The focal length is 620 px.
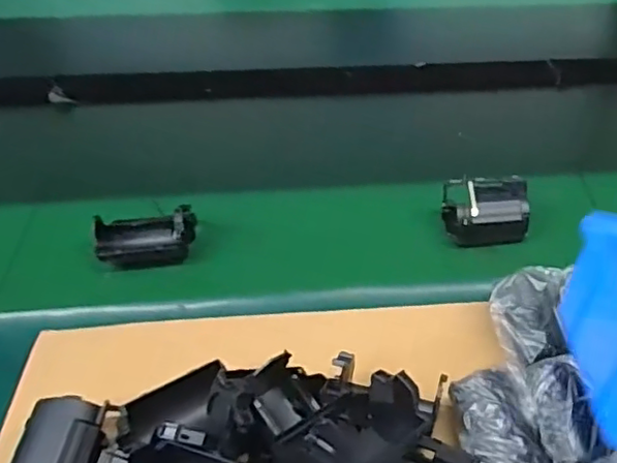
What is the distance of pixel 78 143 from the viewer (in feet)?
2.485

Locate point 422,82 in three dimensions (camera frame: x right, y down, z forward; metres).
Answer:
(0.137, -0.176, 0.722)

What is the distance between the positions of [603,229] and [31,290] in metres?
0.443

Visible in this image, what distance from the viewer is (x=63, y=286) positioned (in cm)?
54.3

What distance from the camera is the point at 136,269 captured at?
1.796ft

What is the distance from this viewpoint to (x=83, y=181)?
30.39 inches

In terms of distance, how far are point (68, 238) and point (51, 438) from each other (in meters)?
0.204

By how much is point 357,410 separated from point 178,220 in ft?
0.779

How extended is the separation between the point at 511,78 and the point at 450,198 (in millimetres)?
276

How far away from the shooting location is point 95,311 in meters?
0.507

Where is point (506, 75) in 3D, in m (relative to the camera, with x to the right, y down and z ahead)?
(0.236, -0.184, 0.706)

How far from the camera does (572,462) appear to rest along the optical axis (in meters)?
0.335

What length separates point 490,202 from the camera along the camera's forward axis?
1.668 feet

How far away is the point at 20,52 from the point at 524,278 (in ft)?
4.947

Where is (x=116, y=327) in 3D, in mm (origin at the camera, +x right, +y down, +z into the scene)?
(-135, 70, 495)

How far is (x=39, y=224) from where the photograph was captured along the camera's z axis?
1.864 ft

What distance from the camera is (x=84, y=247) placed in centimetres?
54.6
